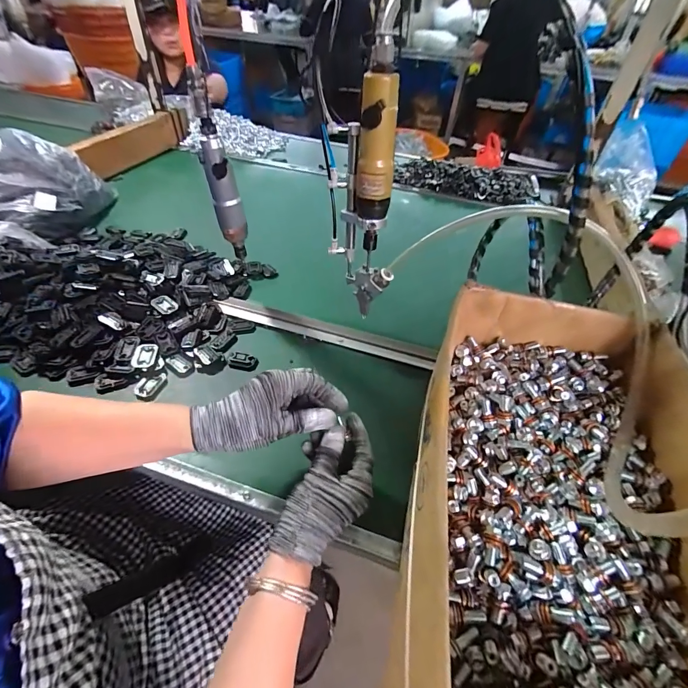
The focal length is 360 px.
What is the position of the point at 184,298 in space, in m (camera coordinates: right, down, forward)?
(-0.261, -0.075, 0.591)

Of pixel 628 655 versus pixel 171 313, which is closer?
pixel 628 655

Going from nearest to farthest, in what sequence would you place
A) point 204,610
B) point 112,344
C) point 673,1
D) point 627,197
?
point 204,610 < point 112,344 < point 673,1 < point 627,197

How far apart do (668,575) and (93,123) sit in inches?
67.16

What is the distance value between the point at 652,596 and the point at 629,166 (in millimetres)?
978

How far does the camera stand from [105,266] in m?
0.599

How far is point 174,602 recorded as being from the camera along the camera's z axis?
43.0 cm

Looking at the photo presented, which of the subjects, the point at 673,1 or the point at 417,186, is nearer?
the point at 673,1

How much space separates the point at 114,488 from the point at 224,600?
0.842ft

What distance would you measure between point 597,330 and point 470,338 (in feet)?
0.454

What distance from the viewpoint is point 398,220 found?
2.941 ft

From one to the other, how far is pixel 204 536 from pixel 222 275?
433mm

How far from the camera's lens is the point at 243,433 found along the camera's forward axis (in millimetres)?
324

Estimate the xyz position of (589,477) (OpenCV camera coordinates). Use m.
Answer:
(0.226, 0.123, 0.331)

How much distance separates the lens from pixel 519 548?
304 millimetres

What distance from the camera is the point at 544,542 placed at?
0.302m

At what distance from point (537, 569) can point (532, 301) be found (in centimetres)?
27.2

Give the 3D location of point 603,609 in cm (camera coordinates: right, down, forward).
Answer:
(19.6, 20.1, 27.3)

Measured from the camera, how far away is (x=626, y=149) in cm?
87.5

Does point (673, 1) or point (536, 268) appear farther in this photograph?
point (673, 1)

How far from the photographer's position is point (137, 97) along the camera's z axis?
127.8 centimetres

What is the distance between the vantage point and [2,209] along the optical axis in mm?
663

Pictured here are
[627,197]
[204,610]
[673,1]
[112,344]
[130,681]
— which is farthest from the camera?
[627,197]
